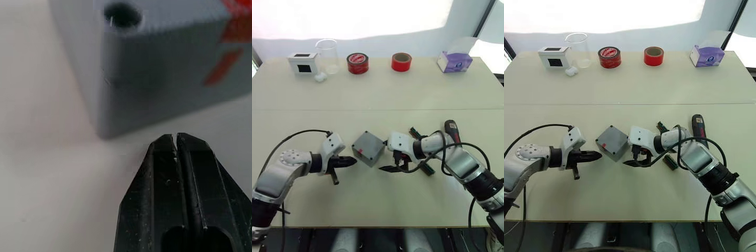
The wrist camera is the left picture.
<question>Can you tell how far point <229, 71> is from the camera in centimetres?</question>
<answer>8.7 centimetres</answer>
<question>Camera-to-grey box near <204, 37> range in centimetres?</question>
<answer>6.4 centimetres</answer>
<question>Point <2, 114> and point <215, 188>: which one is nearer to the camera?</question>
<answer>point <215, 188></answer>
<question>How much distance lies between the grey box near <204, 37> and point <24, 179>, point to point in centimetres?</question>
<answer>7.2 centimetres</answer>
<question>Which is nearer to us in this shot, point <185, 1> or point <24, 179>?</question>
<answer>point <185, 1></answer>
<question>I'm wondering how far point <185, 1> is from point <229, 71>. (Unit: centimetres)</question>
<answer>3.6 centimetres</answer>
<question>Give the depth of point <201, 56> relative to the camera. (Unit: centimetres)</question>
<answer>7.1 centimetres</answer>
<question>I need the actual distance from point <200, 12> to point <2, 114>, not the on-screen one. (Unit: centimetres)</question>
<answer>7.7 centimetres</answer>
